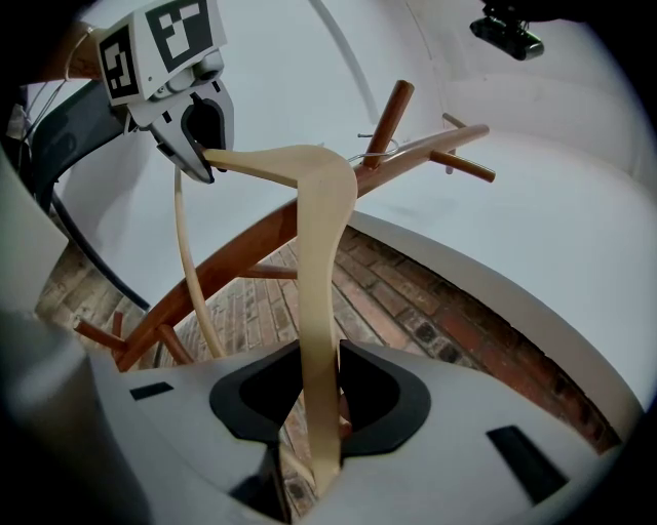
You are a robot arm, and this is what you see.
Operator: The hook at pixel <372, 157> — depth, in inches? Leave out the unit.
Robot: 5.0
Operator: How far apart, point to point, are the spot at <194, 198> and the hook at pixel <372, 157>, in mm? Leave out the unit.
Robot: 855
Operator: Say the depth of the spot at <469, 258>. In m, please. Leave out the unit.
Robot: 0.206
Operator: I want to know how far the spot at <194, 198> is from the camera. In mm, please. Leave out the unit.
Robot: 583
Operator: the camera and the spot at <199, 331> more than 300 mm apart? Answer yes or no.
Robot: Yes
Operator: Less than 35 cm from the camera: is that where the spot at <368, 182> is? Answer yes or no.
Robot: Yes
